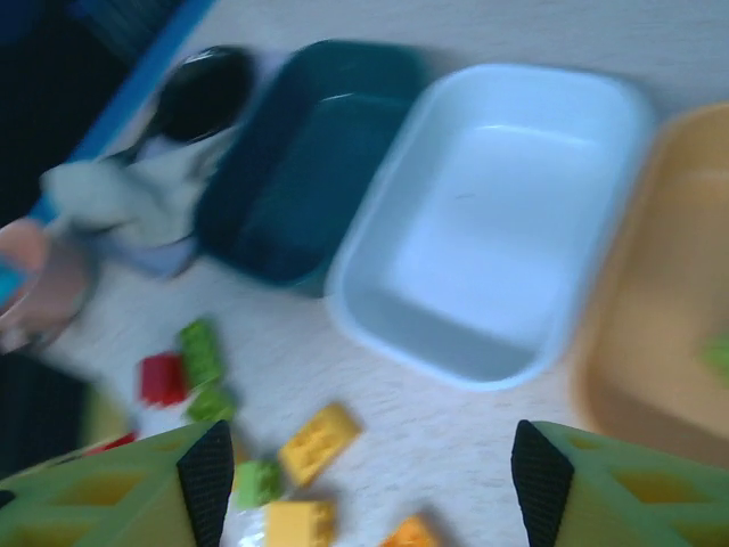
Hey, the gripper's getting a bit close to the yellow brick at (320, 441) — which way should it scoot sideways to back off?
=> Right.
Would a 7.7 centimeters advance along the gripper axis move the fingertips beyond the level of the yellow brick at (320, 441)? True or false?
=> False.
What vertical direction in the picture is the orange tray at (646, 390) from the small green brick at (259, 481), up or down?
=> Up.
To put the small green brick at (259, 481) where the orange tray at (646, 390) is, should it go right or left in the photo?
=> Right.
